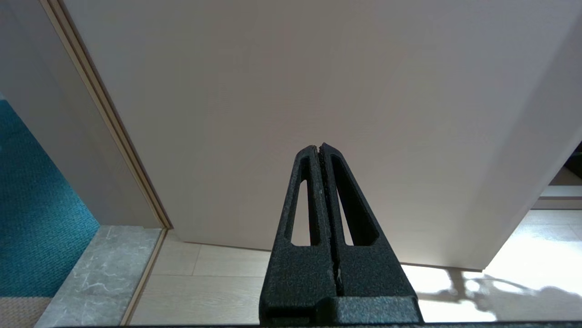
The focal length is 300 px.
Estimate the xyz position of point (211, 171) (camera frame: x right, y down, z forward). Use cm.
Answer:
(-20.2, 0.7, 75.8)

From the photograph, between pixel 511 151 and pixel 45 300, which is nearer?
pixel 511 151

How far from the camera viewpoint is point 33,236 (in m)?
1.043

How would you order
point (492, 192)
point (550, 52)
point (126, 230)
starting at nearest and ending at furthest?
point (550, 52) → point (492, 192) → point (126, 230)

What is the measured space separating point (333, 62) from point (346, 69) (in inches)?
1.11

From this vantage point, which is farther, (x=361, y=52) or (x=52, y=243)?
(x=52, y=243)

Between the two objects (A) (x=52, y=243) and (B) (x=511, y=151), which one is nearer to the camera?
(B) (x=511, y=151)

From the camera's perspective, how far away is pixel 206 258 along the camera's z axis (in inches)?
37.13

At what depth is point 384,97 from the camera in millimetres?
573

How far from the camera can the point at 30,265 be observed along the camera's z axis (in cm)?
96.7

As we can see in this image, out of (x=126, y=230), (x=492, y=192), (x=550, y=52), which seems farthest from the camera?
(x=126, y=230)

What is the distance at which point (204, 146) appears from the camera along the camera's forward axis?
0.707 m

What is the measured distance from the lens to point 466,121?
587 mm

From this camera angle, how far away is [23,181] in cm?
123.0

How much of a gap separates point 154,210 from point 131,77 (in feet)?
1.550

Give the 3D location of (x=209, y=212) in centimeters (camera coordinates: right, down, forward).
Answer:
(-23.9, 12.8, 87.0)

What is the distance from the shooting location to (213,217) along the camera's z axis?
88.4cm

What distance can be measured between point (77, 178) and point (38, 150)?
69.7 cm

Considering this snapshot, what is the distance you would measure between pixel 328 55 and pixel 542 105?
41.3 centimetres

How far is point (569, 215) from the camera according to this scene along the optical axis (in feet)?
3.311

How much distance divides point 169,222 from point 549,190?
1.312 meters

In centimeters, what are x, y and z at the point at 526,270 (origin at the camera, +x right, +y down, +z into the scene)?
(70.4, 30.3, 87.3)

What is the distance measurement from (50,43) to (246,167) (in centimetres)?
47.3
